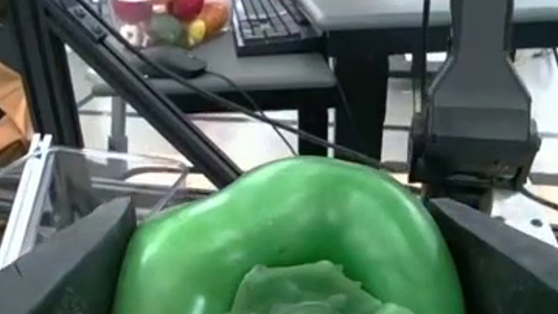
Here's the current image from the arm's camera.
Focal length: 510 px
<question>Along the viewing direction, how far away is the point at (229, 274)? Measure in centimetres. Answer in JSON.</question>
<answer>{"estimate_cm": 8.7}</answer>
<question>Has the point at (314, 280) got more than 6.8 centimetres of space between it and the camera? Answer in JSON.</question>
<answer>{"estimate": true}</answer>
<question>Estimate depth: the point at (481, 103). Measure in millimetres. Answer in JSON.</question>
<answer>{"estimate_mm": 356}</answer>
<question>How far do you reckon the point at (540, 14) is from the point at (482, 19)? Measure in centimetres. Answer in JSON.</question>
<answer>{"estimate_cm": 29.8}</answer>
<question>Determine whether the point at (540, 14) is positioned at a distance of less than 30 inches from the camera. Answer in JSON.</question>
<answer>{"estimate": true}</answer>
